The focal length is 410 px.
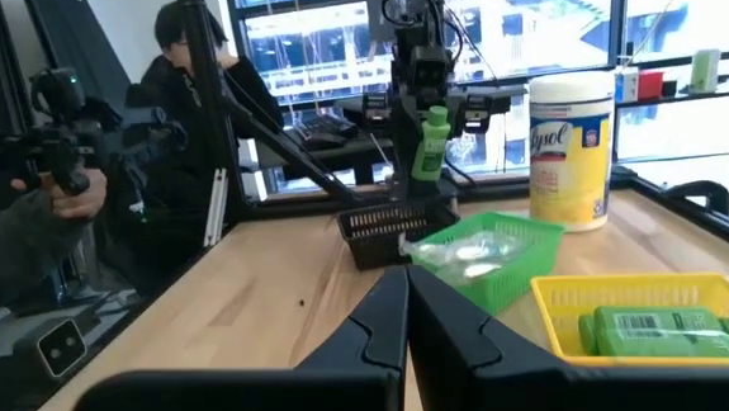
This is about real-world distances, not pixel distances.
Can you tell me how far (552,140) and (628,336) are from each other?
34.2 centimetres

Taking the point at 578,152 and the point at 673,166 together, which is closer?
the point at 578,152

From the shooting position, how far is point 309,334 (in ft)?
1.420

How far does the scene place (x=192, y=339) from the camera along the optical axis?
0.454 metres

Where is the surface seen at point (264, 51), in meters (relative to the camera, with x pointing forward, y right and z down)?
(3.631, -0.877, -1.348)

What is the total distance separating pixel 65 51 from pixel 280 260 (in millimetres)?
2684

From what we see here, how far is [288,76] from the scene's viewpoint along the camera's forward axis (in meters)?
3.650

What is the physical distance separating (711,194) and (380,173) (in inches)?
30.11

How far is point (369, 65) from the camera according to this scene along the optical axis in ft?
11.541

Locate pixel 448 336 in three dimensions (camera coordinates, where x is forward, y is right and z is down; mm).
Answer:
(67, 14, 22)

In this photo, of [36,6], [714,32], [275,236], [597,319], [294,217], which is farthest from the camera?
[714,32]

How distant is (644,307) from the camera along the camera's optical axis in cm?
31.4

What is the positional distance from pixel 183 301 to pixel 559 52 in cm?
371.7

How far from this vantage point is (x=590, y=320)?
0.333 metres

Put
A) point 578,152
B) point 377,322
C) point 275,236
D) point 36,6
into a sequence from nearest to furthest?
point 377,322, point 578,152, point 275,236, point 36,6

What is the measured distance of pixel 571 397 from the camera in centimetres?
3.5

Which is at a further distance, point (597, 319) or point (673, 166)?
point (673, 166)

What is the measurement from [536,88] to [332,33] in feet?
10.721

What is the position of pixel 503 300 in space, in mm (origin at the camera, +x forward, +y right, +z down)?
(422, 144, 98)

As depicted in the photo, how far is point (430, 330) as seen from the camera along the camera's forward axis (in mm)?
77

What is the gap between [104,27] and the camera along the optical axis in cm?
309.6

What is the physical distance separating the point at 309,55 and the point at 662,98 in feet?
8.559

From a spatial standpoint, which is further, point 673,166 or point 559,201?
point 673,166
